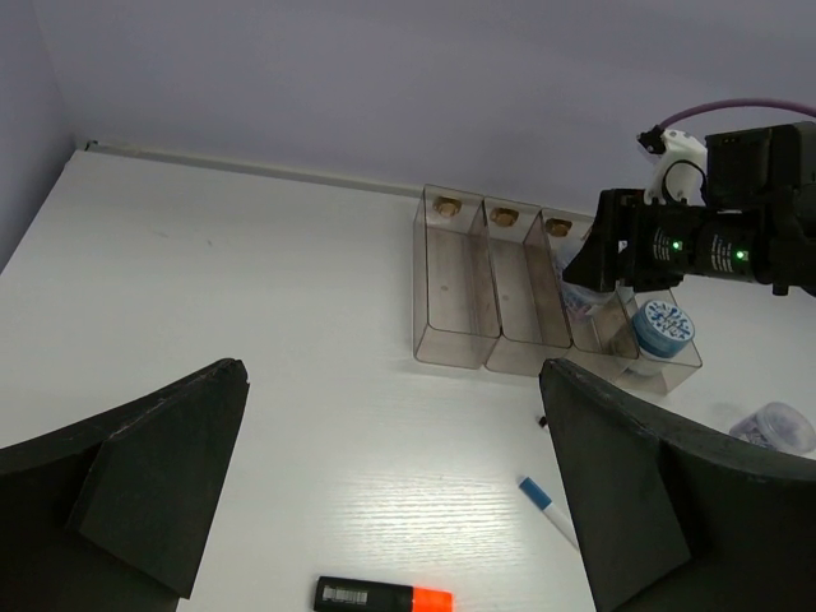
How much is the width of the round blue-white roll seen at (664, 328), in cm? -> 6.0 centimetres
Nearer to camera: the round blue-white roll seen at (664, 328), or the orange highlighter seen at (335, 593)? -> the orange highlighter
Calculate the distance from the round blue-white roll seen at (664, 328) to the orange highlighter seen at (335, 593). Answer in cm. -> 42.5 centimetres
